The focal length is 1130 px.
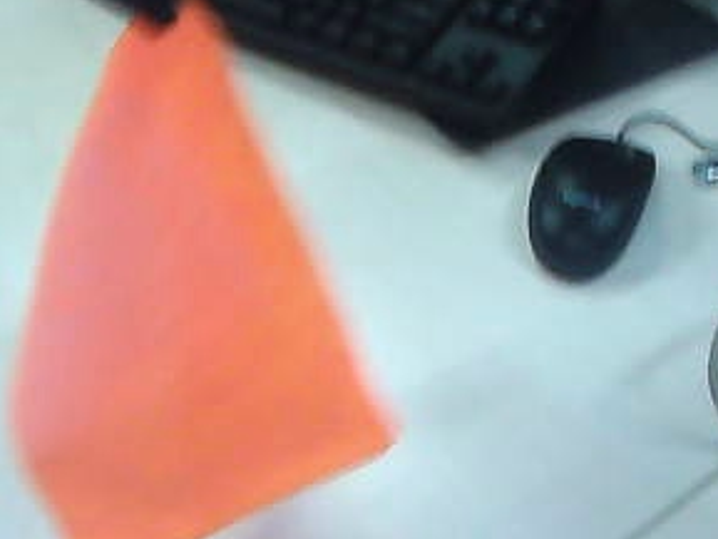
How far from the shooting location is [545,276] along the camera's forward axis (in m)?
0.613

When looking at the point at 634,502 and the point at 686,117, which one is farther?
the point at 686,117

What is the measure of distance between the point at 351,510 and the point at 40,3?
0.476 m

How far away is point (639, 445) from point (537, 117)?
0.230m

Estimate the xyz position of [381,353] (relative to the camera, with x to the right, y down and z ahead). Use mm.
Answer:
(11, 43, 586)

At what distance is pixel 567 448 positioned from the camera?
54.1cm

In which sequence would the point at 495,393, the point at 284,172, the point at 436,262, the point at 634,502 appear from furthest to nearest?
the point at 284,172 > the point at 436,262 > the point at 495,393 > the point at 634,502

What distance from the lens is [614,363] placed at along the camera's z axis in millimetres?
572

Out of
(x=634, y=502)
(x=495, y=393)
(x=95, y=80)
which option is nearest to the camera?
(x=634, y=502)

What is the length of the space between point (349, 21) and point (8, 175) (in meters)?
0.231

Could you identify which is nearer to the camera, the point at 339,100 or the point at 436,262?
the point at 436,262

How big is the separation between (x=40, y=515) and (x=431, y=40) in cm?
34.9

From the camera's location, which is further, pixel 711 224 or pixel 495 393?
pixel 711 224

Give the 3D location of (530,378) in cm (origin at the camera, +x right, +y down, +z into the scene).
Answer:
(8.5, 5.4, 56.9)

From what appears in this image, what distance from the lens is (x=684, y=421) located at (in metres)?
0.548

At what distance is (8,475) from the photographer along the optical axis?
54.8 centimetres

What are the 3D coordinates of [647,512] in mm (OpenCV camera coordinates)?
(128, 107, 517)

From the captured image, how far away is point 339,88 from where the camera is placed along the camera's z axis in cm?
73.1

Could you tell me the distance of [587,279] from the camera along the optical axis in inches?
23.93

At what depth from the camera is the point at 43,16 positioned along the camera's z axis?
805mm

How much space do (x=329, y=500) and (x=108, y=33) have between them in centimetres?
40.6

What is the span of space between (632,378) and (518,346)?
5.8 centimetres

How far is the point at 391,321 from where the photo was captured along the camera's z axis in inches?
23.56
